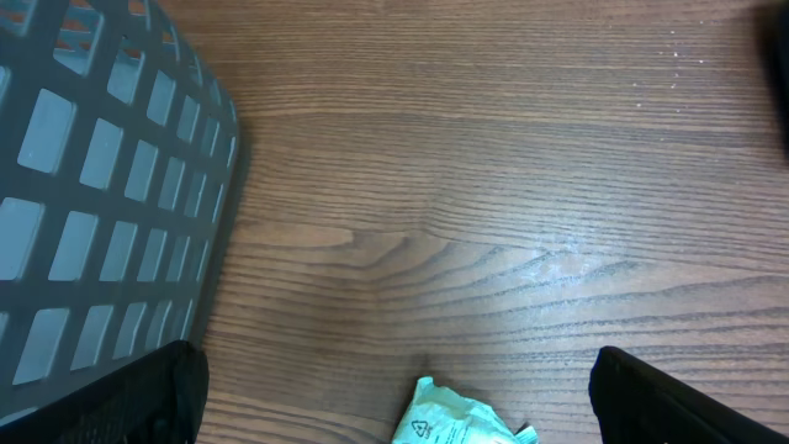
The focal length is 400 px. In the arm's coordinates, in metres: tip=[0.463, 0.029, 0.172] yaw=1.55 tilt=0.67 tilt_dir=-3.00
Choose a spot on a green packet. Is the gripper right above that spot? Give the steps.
Green packet: pixel (448, 418)
Spot straight below the gripper: (425, 326)
Gap right in the picture ≈ 0.014 m
Gap up in the picture ≈ -0.051 m
Picture right, in the arm's axes = (cos(yaw), sin(yaw)) = (cos(1.55), sin(1.55)) = (0.021, 1.000)
Picture up, in the arm's axes = (-sin(yaw), cos(yaw)) = (-1.000, 0.021)
Move = gap right × picture right + gap up × picture up = 0.014 × (0.021, 1.000) + (-0.051) × (-1.000, 0.021) = (0.051, 0.013) m
Target = tip + move = (0.463, 0.029) + (0.051, 0.013) = (0.514, 0.042) m
Distance to move = √(0.051² + 0.013²) = 0.053 m
Lined up (within 0.02 m)? 0.053 ≥ 0.02, so no
